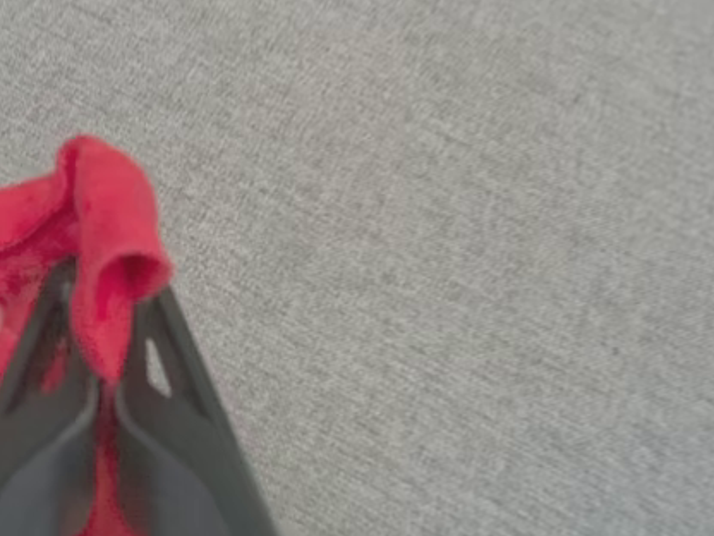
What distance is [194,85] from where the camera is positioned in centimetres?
19.9

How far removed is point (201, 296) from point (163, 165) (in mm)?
31

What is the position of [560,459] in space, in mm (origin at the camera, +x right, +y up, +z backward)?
(40, -39, -201)

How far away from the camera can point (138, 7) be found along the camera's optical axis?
20.0cm

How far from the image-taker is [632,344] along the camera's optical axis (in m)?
0.216

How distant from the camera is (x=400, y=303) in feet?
0.654

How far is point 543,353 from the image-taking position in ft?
0.682

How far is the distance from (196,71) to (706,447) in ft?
0.451

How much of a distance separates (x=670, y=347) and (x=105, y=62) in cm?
14.2

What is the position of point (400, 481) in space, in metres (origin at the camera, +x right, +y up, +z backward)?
(0.008, -0.043, -0.187)

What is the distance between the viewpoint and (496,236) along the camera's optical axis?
0.214 metres

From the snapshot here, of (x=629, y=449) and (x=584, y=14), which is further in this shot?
(x=584, y=14)

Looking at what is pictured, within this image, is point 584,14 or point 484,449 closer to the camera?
point 484,449

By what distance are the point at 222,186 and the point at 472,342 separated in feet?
0.209

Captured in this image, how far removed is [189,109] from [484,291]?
7.8 centimetres

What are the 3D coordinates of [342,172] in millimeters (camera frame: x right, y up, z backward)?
(-3, 22, -205)

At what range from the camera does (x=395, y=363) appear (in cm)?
19.4

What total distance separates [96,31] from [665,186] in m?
0.143

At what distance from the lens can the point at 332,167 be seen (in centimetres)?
20.5

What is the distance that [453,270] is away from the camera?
20.7 centimetres
